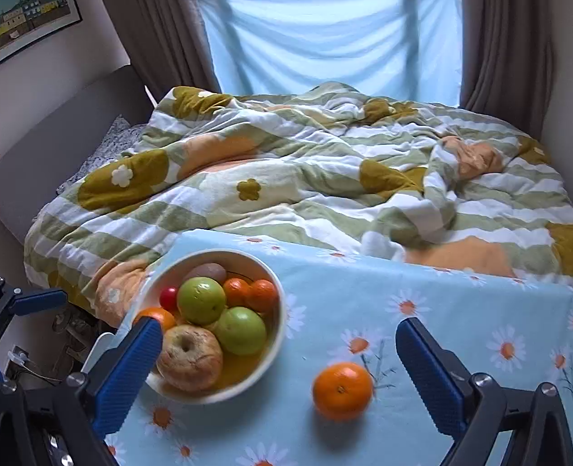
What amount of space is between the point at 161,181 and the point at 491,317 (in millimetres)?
891

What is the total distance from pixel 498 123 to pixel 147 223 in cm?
140.5

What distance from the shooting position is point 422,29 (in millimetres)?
955

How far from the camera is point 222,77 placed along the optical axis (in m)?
1.393

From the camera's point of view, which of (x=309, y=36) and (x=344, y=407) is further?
(x=309, y=36)

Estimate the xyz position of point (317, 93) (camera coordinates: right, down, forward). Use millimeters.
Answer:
(141, -615, 1117)

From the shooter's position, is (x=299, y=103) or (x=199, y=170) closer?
(x=199, y=170)

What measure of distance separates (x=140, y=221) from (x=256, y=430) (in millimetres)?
677

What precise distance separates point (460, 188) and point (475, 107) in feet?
2.326

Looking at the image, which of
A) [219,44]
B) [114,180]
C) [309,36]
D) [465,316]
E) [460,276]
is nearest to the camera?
[465,316]

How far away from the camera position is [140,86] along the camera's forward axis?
1272 millimetres

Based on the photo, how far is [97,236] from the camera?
70.3cm

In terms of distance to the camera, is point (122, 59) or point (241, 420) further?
point (122, 59)

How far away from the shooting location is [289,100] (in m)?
1.128

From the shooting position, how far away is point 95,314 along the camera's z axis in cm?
68.8

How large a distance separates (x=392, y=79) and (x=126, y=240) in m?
1.385

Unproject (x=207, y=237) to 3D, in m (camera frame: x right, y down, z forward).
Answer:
(-0.129, 0.007, 0.446)

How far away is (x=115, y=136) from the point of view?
1.096 metres

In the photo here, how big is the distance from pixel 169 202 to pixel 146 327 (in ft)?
2.335

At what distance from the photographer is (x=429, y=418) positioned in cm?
20.9

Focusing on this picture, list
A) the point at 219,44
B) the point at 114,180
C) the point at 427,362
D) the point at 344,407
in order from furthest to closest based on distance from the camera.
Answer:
the point at 219,44 > the point at 114,180 > the point at 344,407 > the point at 427,362

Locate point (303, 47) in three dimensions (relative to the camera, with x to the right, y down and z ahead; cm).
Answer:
(9.7, -95.4, 119.6)

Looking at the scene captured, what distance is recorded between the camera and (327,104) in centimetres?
104.2
